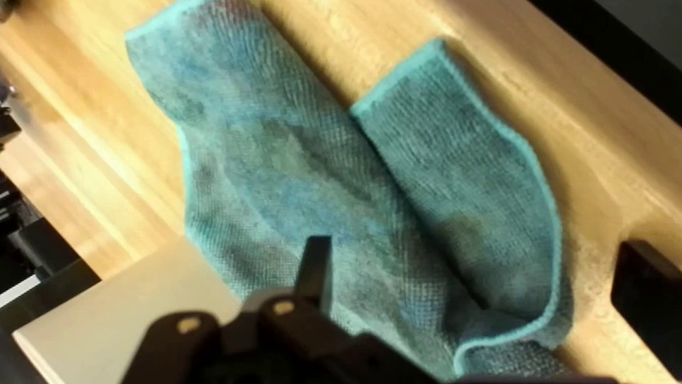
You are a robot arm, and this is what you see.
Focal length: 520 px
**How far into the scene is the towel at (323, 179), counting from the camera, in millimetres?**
I'd say 201 millimetres.

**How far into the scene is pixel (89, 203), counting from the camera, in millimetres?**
I'd say 512 millimetres.

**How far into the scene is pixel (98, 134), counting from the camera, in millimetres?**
I'd say 396 millimetres.

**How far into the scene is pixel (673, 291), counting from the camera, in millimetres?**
I'd say 123 millimetres.

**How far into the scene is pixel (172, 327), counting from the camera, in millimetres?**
I'd say 105 millimetres.

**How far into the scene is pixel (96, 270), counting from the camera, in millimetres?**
I'd say 652 millimetres.

